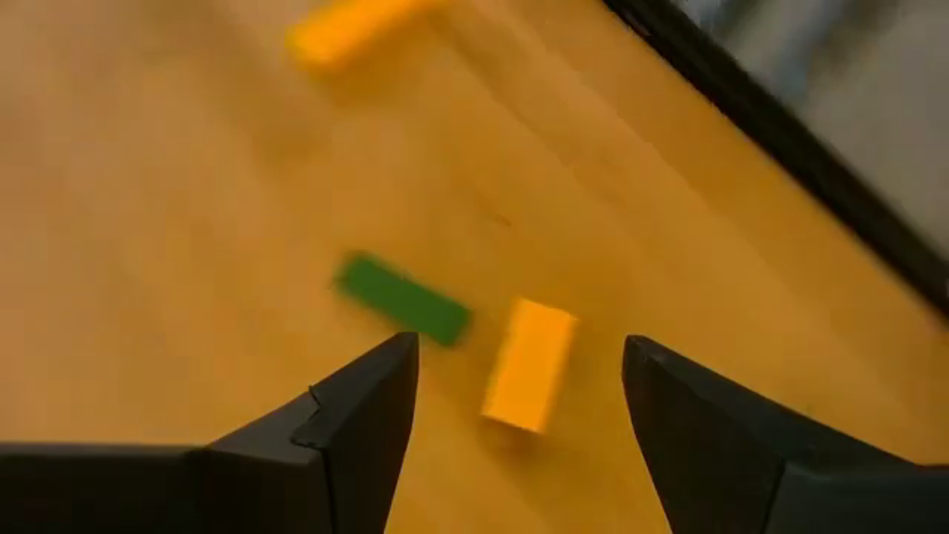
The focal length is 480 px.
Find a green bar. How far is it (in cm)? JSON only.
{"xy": [401, 298], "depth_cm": 28.8}
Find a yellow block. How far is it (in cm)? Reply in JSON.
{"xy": [528, 364], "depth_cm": 25.5}
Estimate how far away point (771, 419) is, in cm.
6.7
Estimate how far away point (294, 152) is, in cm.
31.4
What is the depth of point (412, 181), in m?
0.306
